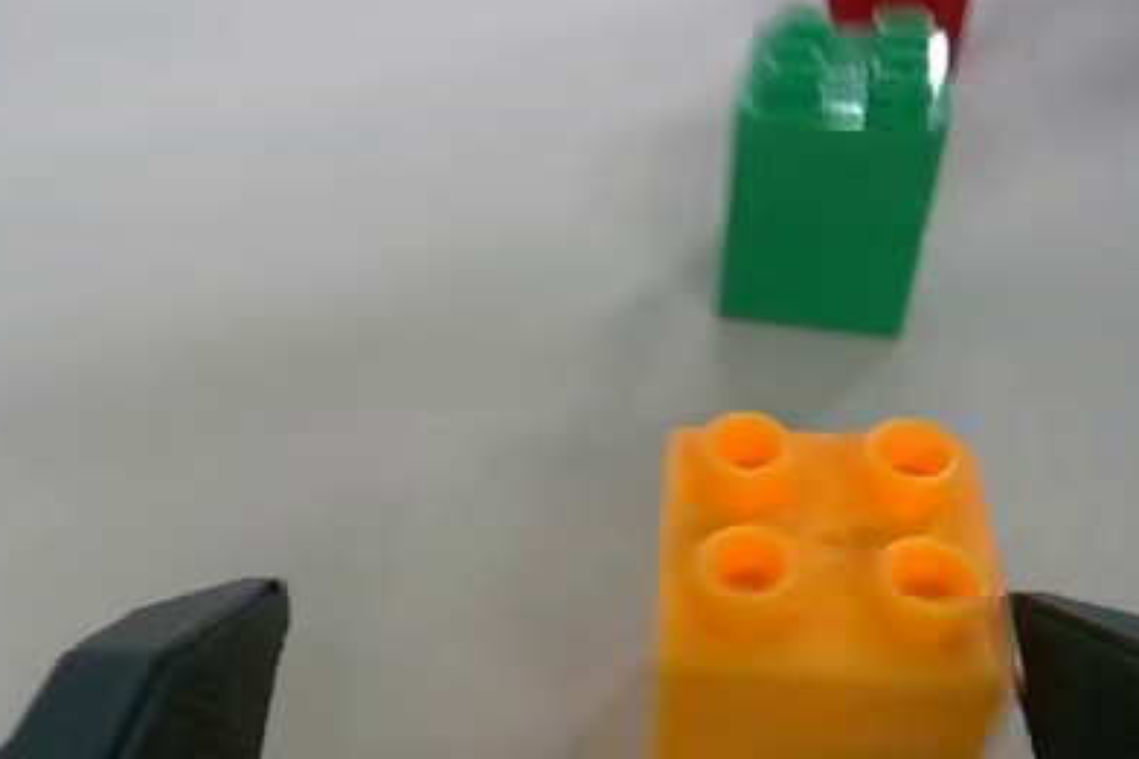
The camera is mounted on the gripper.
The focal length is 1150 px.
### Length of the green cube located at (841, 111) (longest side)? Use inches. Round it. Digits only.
2

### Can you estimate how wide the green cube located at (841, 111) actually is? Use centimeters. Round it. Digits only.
3

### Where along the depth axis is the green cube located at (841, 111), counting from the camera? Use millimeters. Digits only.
169

